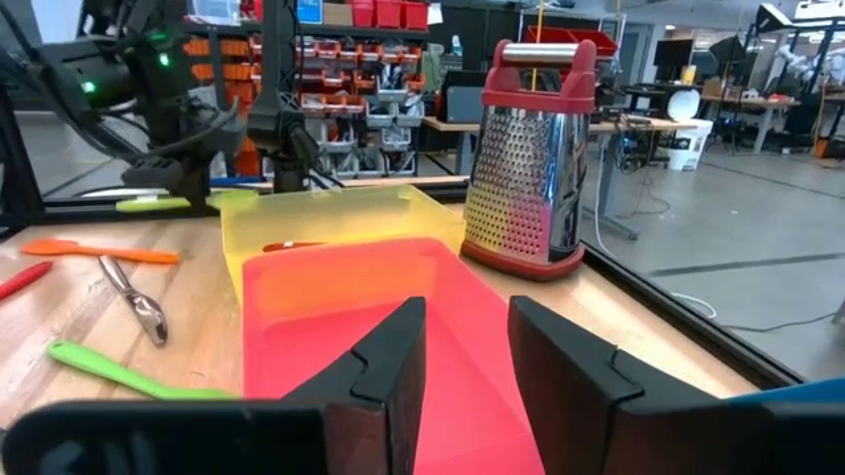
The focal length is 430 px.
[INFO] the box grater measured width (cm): 12.6
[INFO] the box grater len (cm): 25.7
